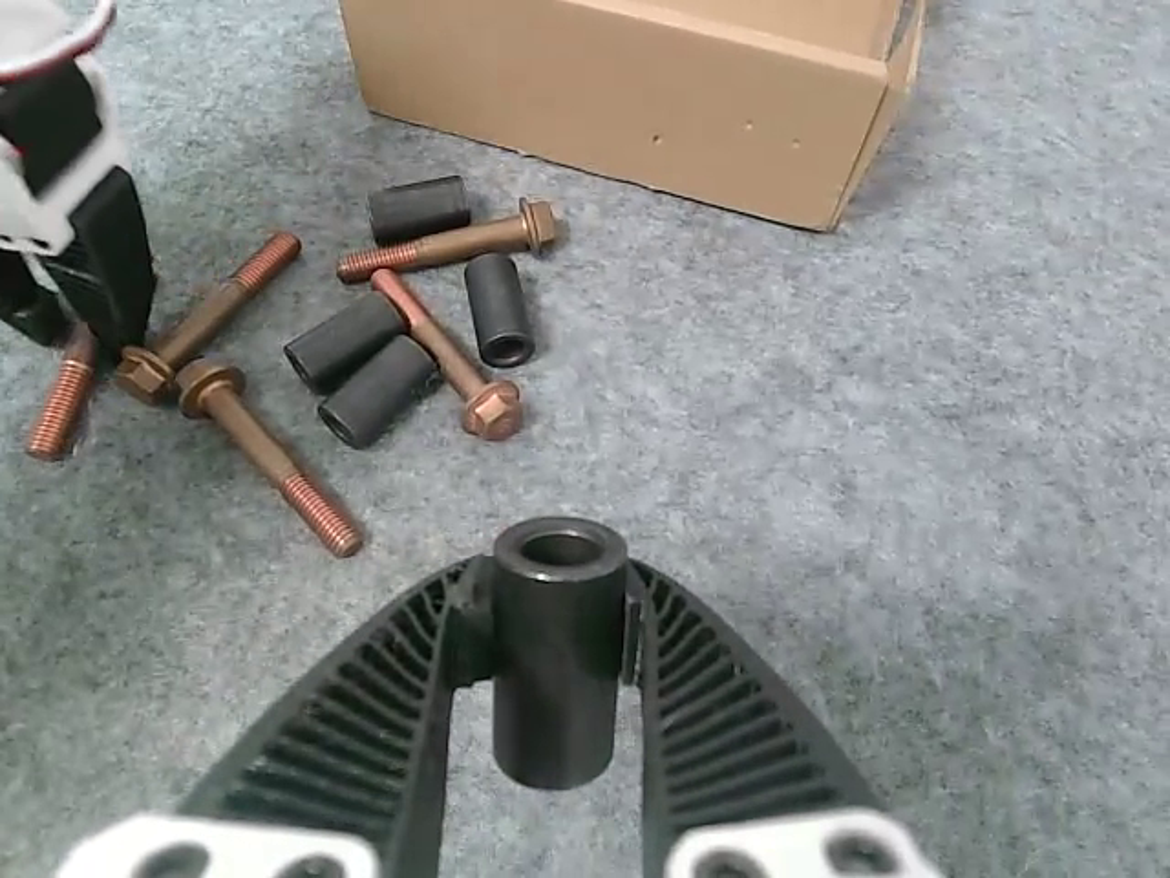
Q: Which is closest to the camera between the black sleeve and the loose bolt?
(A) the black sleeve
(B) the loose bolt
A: A
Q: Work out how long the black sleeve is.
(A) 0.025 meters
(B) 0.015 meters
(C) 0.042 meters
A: C
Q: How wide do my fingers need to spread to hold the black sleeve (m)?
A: 0.019 meters
